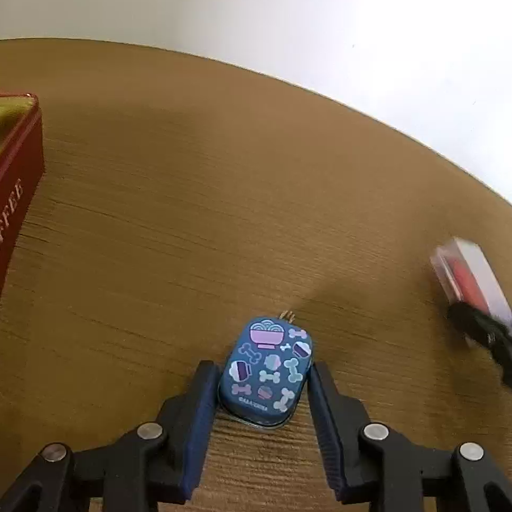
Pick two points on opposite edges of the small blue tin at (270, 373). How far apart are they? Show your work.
Physical size: about 2.8 cm
Edge pixels: (228, 356), (303, 386)
Size in the image = sqrt((303 - 228)^2 + (386 - 356)^2) = 81 px
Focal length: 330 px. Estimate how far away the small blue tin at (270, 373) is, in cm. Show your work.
Distance = focal length * physical size / size in the image = 330 * 2.8 / 81 = 11.4 cm
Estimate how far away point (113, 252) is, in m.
0.17
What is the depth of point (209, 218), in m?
0.20
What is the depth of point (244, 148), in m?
0.25
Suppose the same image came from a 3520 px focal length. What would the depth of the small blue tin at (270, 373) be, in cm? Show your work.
Distance = focal length * physical size / size in the image = 3520 * 2.8 / 81 = 121.7 cm
